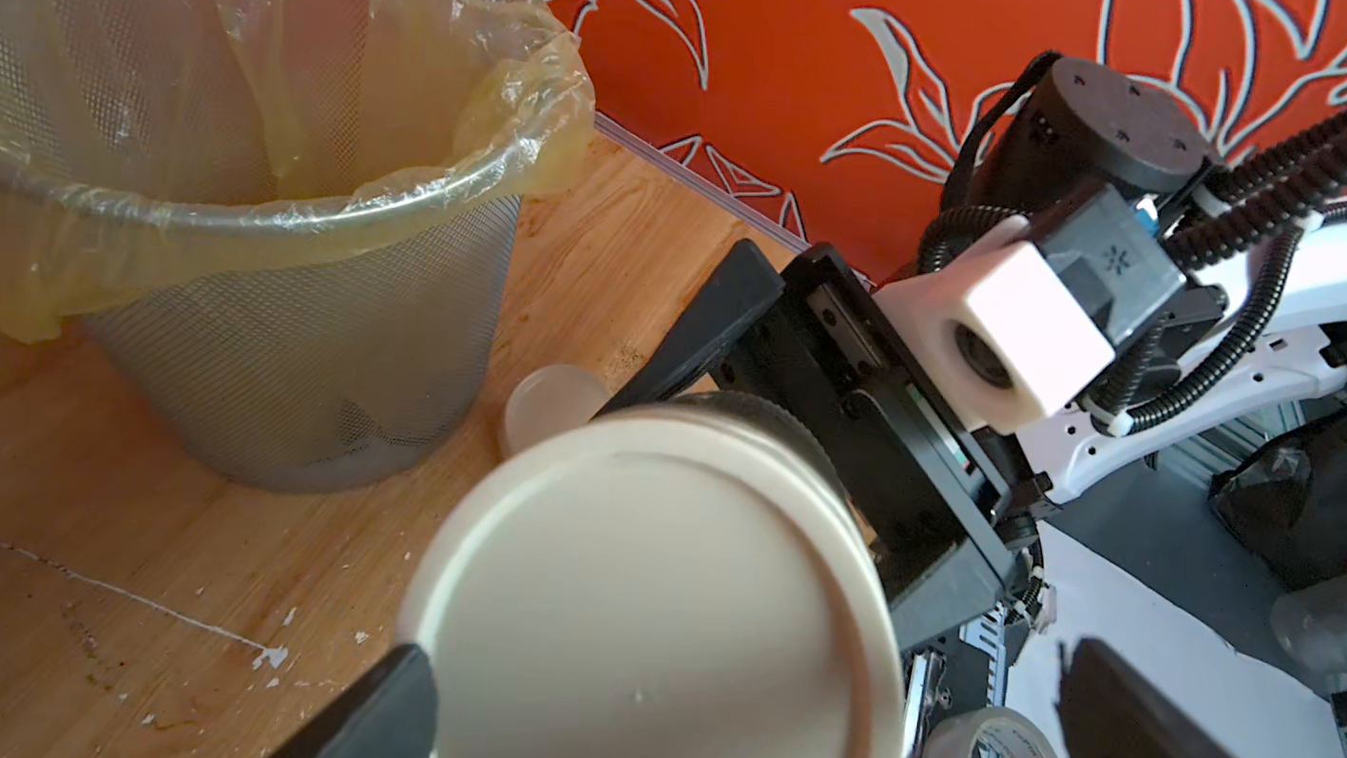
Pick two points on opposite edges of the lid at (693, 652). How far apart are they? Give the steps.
Actual size: about 6.9 cm
Edges: (428, 652), (896, 652)
Size in the image = 896 - 428 = 468 px
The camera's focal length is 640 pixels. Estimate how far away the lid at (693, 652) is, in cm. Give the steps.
Distance = focal length * actual size / size in the image = 640 * 6.9 / 468 = 9.4 cm
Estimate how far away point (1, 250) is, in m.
0.220
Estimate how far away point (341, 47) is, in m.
0.416
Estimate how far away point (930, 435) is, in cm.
20.6
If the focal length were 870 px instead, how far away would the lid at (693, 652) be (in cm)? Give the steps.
Distance = focal length * actual size / size in the image = 870 * 6.9 / 468 = 12.8 cm
